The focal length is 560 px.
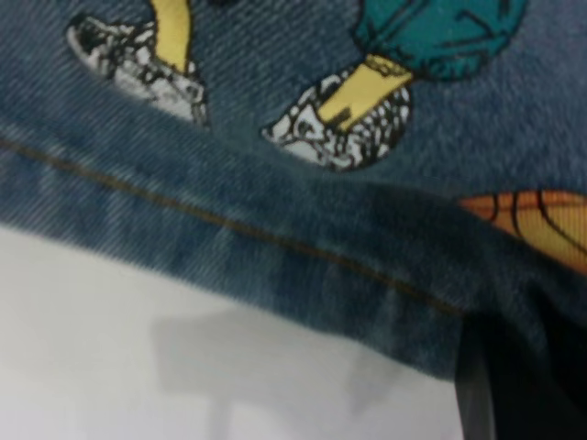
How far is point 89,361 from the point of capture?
7.25 inches

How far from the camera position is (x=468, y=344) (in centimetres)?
11.9

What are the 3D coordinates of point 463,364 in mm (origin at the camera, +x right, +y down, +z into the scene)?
(35, 30, 122)

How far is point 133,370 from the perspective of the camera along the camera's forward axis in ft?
0.59

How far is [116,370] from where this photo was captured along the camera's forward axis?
0.600ft

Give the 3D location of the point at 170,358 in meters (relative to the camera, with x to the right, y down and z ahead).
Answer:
(-0.041, 0.042, 0.177)

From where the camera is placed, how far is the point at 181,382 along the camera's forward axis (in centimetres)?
17.9

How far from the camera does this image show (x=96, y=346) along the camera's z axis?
0.18 m

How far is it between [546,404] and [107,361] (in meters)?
0.14

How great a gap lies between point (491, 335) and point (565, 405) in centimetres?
2.4

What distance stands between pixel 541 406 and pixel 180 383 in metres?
0.12

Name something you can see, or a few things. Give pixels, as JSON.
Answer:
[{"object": "orange ball", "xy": [537, 220]}]

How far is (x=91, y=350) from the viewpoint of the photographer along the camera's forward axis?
183 mm

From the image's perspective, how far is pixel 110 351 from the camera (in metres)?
0.18

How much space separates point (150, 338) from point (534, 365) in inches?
4.55
